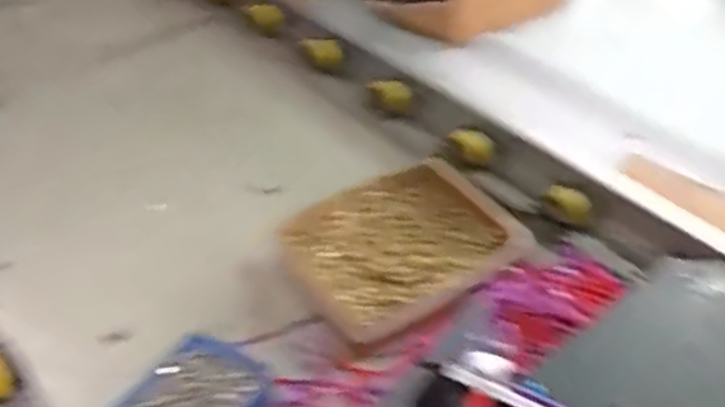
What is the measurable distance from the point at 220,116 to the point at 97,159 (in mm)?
172

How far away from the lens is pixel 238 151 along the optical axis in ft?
3.736

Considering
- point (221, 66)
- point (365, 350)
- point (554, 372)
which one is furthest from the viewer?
point (221, 66)

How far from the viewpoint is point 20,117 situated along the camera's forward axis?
128.5 centimetres

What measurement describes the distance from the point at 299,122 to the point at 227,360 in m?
0.414

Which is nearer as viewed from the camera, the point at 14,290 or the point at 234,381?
the point at 234,381

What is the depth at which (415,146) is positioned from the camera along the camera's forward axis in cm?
109.9

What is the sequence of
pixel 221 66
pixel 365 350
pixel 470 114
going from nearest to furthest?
pixel 365 350 < pixel 470 114 < pixel 221 66

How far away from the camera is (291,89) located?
1185 millimetres

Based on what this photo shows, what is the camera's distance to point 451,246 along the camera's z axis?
93.3 centimetres

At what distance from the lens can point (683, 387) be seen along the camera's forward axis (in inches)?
29.46

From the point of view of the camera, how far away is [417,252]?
3.053ft

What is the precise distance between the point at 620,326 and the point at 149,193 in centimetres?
61.1

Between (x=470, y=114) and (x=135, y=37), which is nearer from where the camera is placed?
(x=470, y=114)

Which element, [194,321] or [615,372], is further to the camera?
[194,321]

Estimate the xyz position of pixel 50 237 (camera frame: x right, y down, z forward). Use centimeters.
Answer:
(-36.9, 4.1, 106.6)

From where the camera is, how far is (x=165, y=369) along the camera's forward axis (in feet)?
2.668

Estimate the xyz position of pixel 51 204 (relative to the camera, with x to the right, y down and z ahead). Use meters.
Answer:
(-0.386, 0.002, 1.121)

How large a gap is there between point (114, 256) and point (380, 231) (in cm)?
31.9

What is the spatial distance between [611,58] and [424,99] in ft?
1.507

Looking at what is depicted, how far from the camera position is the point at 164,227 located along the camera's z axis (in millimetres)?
1071

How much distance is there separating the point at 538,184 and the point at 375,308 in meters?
0.285

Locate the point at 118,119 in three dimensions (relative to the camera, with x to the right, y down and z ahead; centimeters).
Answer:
(-34.3, -11.7, 127.2)
